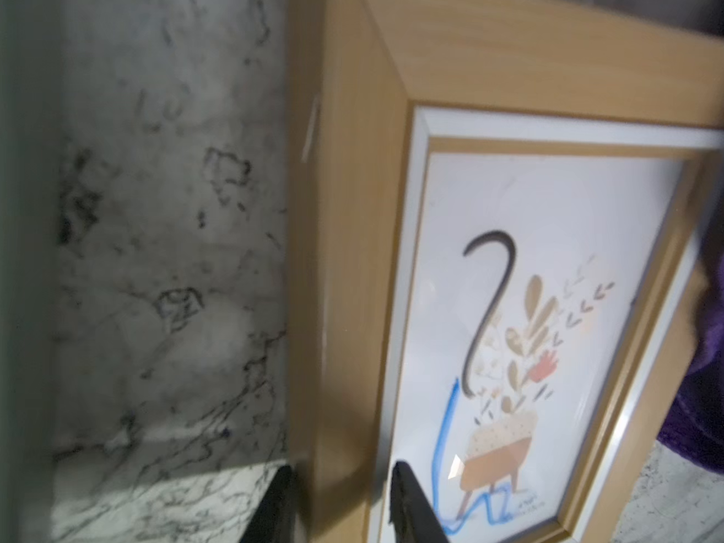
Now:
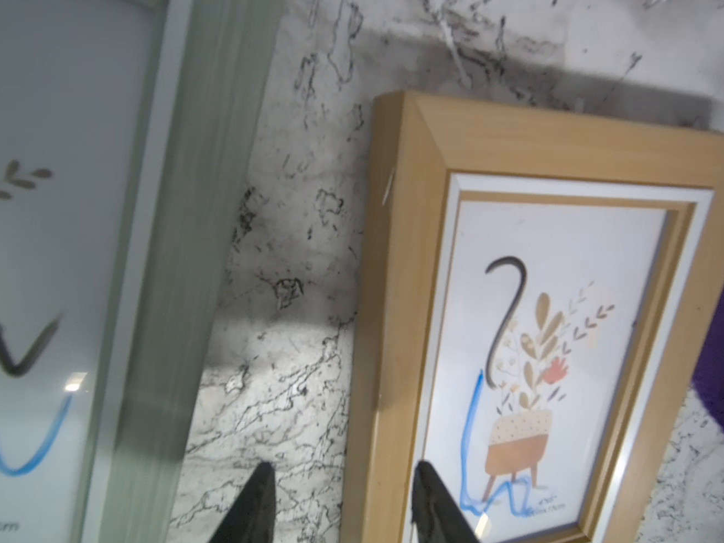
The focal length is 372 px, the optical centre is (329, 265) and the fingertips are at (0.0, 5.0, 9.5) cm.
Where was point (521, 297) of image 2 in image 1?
[508, 284]
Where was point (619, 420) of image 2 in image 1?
[610, 410]
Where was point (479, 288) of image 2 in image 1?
[454, 276]
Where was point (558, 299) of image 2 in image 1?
[552, 281]
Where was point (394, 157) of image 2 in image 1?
[317, 78]
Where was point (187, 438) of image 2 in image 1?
[56, 522]
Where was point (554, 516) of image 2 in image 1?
[533, 515]
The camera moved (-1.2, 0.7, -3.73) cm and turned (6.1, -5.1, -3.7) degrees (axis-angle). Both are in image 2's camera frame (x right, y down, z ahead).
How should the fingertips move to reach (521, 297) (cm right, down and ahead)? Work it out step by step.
Same point in image 1: (508, 284)
Lens distortion: small
With the camera's turn undone = (508, 284) rotated by (-6.1, 5.1, 3.7) degrees = (550, 339)
Parallax in y = 339 - 297 = 42 px
Pixels from centre = 339 - 265 = 74 px
Depth = (focal length * move down - pixels from centre * move ahead) / parallax = (372 * 0.7 - 74 * (-3.73)) / 42 = (260.4 - (-276.02)) / 42 = 536.42 / 42 = 12.8 cm
Right of the camera = (x - centre x) * depth / focal length = (521 - 329) * 12.8 / 372 = 6.6 cm
Down from the camera = (y - centre y) * depth / focal length = (297 - 265) * 12.8 / 372 = 1.1 cm
From the fingertips = (right, down, depth) - fingertips = (6.6, 1.1, 12.8) - (0.0, 5.0, 9.5) = (6.6, -3.9, 3.3) cm
If I closed now, would that point be between the fingertips? no
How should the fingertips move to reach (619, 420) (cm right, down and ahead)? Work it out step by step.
Same point in image 1: (610, 410)
Lens distortion: small
With the camera's turn undone = (610, 410) rotated by (-6.1, 5.1, 3.7) degrees = (671, 493)
Parallax in y = 493 - 420 = 73 px
Pixels from centre = 493 - 265 = 228 px
Depth = (focal length * move down - pixels from centre * move ahead) / parallax = (372 * 0.7 - 228 * (-3.73)) / 73 = (260.4 - (-850.44)) / 73 = 1110.84 / 73 = 15.2 cm
Right of the camera ≈ 11.8 cm
Down from the camera ≈ 6.0 cm
From the fingertips = (right, down, depth) - fingertips = (11.8, 6.0, 15.2) - (0.0, 5.0, 9.5) = (11.8, 1.0, 5.7) cm
If I closed now, would that point be between the fingertips? no
